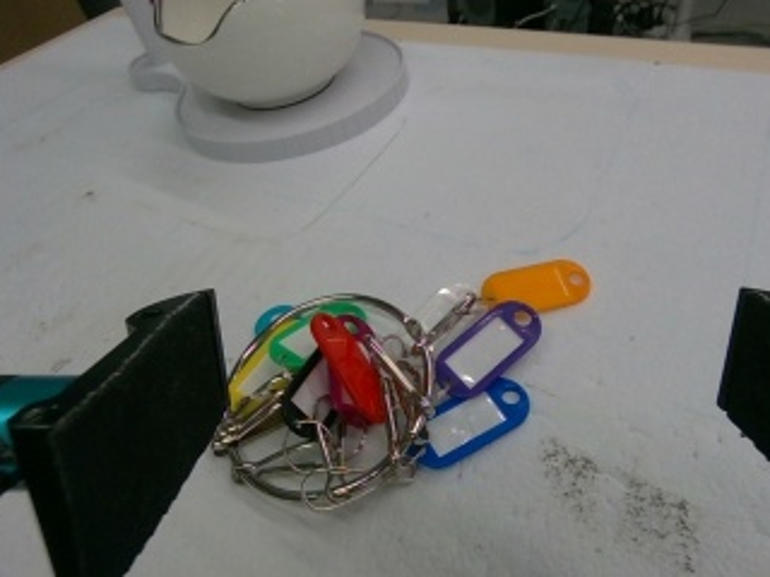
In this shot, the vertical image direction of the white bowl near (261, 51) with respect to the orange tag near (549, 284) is up.
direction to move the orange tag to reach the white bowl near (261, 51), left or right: left
